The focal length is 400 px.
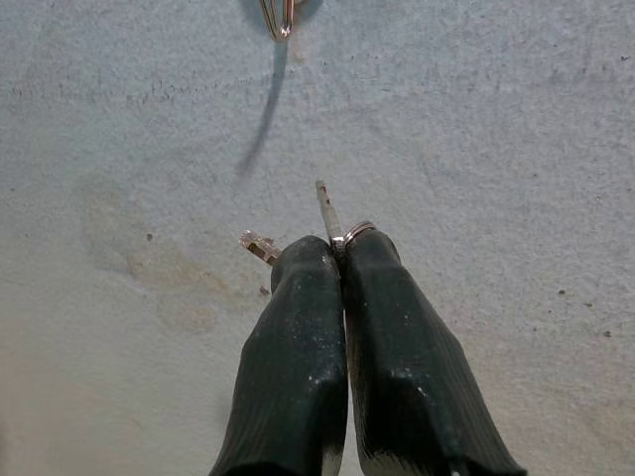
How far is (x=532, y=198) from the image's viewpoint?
13.3 cm

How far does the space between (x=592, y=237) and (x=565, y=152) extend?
30mm

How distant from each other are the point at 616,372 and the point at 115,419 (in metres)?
0.289

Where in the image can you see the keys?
[332,226]

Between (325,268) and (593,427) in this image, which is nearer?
(325,268)

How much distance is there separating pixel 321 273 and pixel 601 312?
4.59 inches

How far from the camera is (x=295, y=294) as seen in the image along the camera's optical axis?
7.0 centimetres

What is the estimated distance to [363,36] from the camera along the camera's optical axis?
0.435ft

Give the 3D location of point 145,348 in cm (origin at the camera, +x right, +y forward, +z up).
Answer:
(-9.9, 23.2, -6.9)

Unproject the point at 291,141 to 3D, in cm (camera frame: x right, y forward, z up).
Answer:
(-1.0, 15.4, 3.4)

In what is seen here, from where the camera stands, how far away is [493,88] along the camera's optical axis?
0.412 ft

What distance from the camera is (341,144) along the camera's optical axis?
148 millimetres

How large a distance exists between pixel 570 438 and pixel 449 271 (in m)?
0.084

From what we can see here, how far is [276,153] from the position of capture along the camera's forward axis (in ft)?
0.520

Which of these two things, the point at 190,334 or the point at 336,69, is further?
the point at 190,334

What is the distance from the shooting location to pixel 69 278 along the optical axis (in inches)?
9.21

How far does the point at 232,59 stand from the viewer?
150 millimetres

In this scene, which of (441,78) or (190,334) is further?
(190,334)
